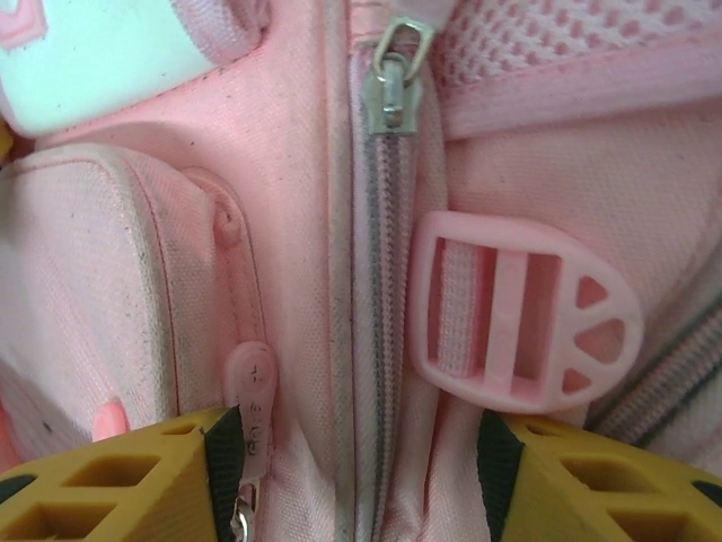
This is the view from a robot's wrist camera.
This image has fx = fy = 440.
how far is the metal puller seen at (395, 68) from point (438, 320) in real life Approximately 4.5 centimeters
Quick one: depth of the pink plastic buckle seen at (521, 322)? Approximately 7.7 centimeters
Which is the closer of the two, the metal puller seen at (395, 68) or point (202, 68)? The metal puller seen at (395, 68)
From this vantage point, how far off is point (438, 320)? Approximately 8.3 centimeters
Estimate the true distance between point (616, 20) and the long zip seen at (378, 259). Approximately 5.3 centimeters
From where this photo was taken, how far away is point (537, 487)? Approximately 6.6 centimeters
How far does the long zip seen at (378, 259) lie from the point of view of this shot? Approximately 8.1 centimeters
